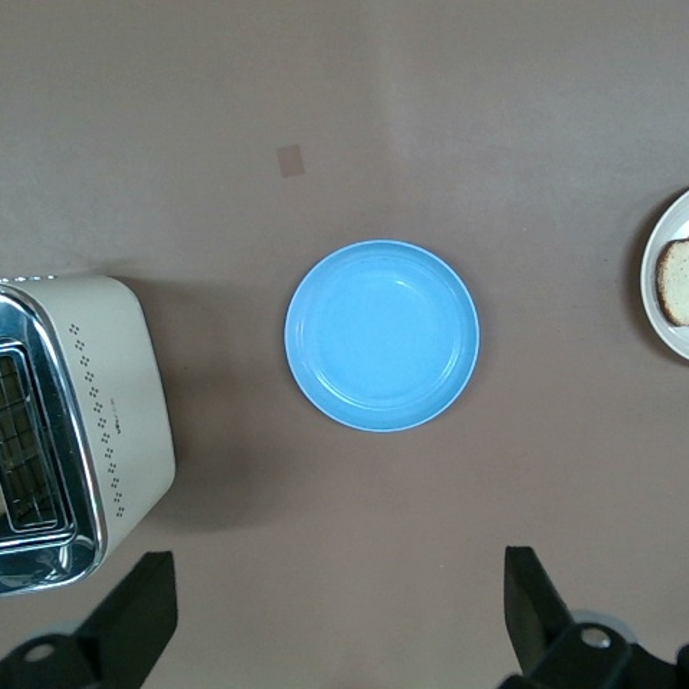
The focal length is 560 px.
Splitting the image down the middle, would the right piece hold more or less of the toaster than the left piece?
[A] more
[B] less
B
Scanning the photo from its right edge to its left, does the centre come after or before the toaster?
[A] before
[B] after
A
